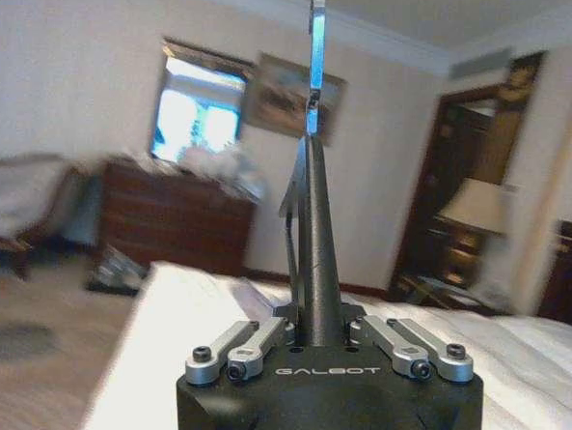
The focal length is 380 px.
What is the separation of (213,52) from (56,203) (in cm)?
167.0

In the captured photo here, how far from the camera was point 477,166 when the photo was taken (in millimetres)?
2898

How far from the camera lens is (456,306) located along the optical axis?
210.2cm

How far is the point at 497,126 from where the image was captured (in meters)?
2.783

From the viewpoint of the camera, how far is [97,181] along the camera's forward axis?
320.5 cm

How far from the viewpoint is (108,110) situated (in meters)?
3.160

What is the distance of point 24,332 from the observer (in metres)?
1.962

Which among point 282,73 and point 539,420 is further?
point 282,73

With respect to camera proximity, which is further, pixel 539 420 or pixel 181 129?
pixel 181 129

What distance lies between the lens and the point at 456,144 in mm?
3559

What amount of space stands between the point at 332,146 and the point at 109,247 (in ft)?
6.874

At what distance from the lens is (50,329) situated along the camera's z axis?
2049 mm

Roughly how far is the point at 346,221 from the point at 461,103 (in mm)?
1496

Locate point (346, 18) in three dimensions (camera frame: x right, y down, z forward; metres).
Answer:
(0.539, -1.729, 3.376)

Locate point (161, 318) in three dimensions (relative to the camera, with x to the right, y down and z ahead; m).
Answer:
(-0.376, 0.313, 1.150)

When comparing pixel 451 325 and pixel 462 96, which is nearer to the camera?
pixel 451 325

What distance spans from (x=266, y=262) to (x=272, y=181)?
778 millimetres

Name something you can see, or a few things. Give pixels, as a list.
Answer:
- black clothes hanger (313, 211)
- silver hook (317, 58)
